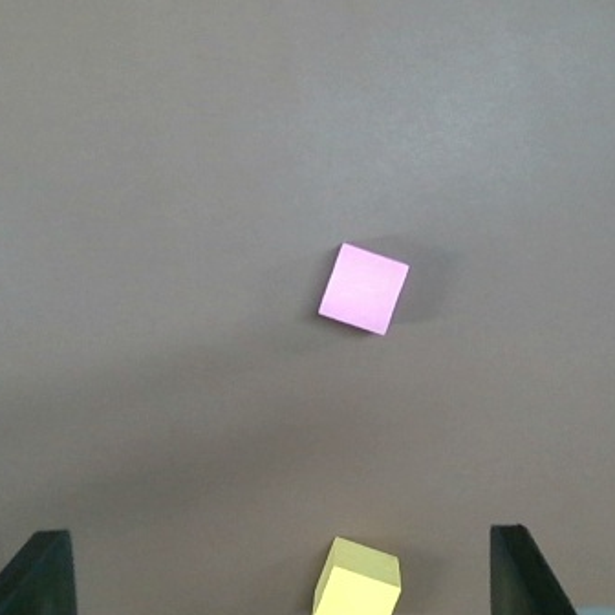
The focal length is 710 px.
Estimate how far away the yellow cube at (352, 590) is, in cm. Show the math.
Actual size ≈ 7.1 cm
Edges: (318, 578), (394, 605)
Apparent size = sqrt((394 - 318)^2 + (605 - 578)^2) = 81 px
Distance from the camera = focal length * actual size / apparent size = 710 * 7.1 / 81 = 62.2 cm
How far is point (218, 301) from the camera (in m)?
0.655
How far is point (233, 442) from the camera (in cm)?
66.7
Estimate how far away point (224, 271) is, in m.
0.653
